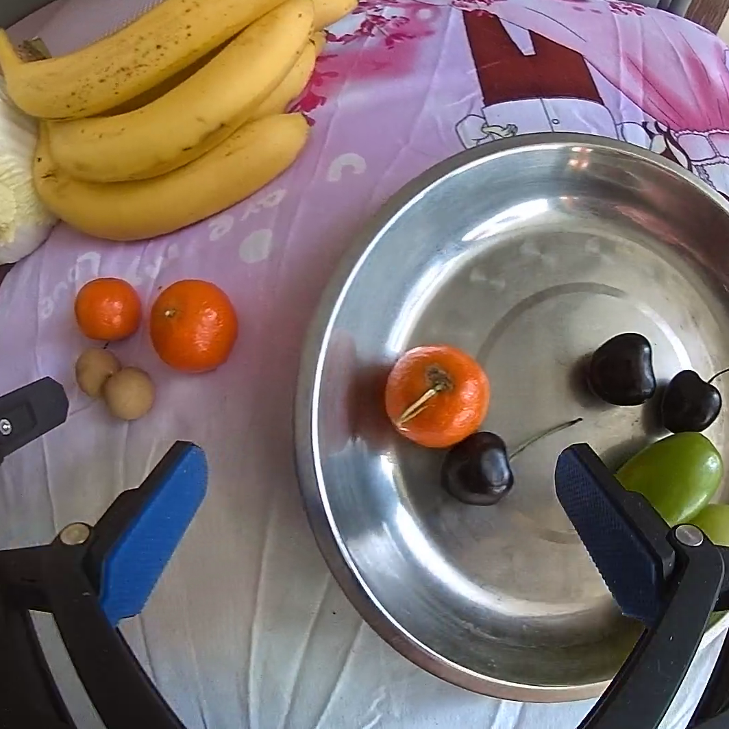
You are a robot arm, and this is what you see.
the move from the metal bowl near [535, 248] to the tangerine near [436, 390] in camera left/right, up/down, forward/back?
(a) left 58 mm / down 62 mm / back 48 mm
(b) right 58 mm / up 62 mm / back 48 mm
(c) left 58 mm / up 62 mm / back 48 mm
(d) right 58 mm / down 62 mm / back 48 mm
(a) left 58 mm / down 62 mm / back 48 mm
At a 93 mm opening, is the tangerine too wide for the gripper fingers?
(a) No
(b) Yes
(a) No
